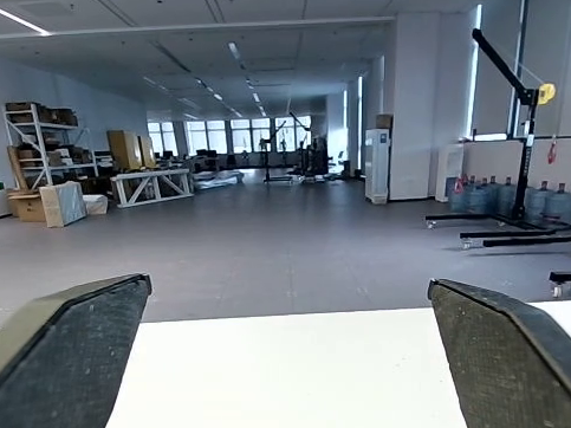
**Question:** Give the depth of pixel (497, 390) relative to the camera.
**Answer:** Pixel (497, 390) has a depth from the camera of 2.5 inches.

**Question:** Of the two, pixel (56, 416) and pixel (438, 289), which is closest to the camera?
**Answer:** Of pixel (56, 416) and pixel (438, 289), the camera is closer to pixel (56, 416).

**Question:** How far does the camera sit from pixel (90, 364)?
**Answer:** The camera is separated from pixel (90, 364) by 2.8 inches.

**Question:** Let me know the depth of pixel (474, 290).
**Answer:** Looking through the camera, pixel (474, 290) is about 3.1 inches away.

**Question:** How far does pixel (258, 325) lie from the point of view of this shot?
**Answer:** Pixel (258, 325) is at a depth of 15.9 inches.

